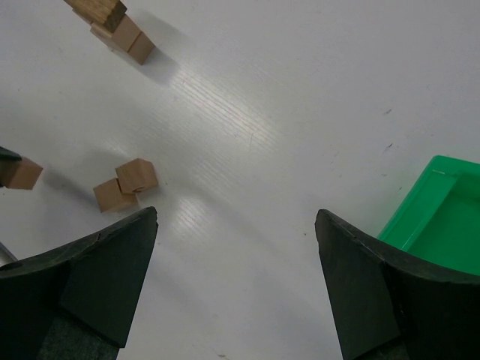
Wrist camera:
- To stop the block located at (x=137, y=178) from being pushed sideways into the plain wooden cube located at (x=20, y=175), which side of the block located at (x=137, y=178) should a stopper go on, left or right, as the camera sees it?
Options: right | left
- left
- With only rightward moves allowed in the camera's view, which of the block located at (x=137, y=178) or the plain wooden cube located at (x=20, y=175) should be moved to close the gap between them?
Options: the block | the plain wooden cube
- the plain wooden cube
